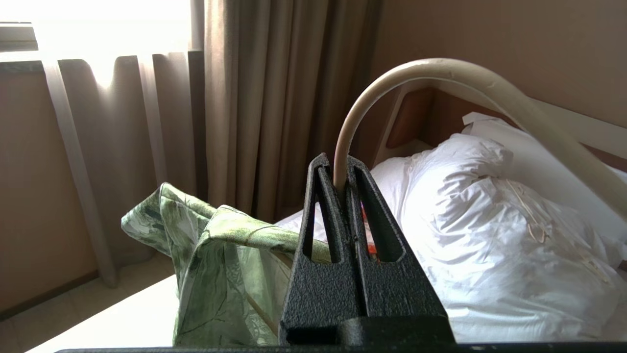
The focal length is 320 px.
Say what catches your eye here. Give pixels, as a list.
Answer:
- hanger (440, 73)

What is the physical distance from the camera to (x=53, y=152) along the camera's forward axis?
1.412 m

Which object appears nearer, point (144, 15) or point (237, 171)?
point (144, 15)

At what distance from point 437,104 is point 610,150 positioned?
27.95 inches

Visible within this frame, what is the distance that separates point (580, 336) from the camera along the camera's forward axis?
830 millimetres

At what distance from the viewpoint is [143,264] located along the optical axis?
1922 millimetres

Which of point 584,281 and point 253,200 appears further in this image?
point 253,200

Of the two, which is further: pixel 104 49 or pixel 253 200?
pixel 253 200

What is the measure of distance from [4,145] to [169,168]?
665mm

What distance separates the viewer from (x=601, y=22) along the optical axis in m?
1.190

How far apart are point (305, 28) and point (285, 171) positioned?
0.862 m

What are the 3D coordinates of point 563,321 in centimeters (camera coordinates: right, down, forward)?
(65.9, 38.2, 82.8)

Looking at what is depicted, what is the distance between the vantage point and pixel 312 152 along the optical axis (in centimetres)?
214.3

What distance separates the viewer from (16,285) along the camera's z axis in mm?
1526

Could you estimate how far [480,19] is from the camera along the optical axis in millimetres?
1491

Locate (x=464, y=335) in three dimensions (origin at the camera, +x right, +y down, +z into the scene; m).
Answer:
(0.426, 0.448, 0.891)

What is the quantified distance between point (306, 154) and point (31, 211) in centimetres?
146.4

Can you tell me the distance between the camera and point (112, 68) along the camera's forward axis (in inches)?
54.17
